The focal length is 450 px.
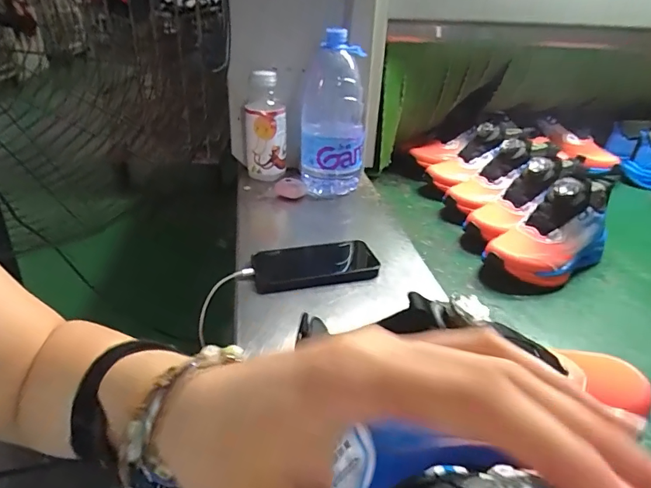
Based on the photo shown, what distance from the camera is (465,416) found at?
0.376 ft

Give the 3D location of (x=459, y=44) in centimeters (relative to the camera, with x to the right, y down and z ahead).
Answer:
(24.6, -36.7, 82.0)

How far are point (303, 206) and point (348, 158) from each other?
4.79 inches

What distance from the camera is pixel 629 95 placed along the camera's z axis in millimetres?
904

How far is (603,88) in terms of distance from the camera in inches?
35.02

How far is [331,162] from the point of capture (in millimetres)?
708

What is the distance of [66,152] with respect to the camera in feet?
2.55

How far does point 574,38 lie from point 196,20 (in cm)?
172.6

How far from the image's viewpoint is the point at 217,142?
230.4 centimetres

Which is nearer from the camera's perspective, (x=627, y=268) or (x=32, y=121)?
(x=627, y=268)

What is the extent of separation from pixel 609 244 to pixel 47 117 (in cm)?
88.5

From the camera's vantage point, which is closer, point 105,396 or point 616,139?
point 105,396

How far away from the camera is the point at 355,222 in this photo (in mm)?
765

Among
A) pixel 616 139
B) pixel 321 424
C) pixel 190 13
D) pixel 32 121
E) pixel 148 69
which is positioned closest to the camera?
pixel 321 424

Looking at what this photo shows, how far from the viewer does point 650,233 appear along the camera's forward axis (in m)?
0.73

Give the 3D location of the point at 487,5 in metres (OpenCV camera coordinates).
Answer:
(0.277, -0.406, 0.762)

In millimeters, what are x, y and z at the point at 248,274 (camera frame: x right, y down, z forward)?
(-90, 36, 522)

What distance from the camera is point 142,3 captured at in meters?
2.06

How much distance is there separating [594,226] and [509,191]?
12.3cm

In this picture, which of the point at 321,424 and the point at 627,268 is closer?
the point at 321,424

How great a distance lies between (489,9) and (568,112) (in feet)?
1.11

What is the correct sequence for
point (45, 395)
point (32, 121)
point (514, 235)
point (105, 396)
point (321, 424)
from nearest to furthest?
point (321, 424), point (105, 396), point (45, 395), point (514, 235), point (32, 121)

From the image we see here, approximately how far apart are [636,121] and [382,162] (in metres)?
0.55
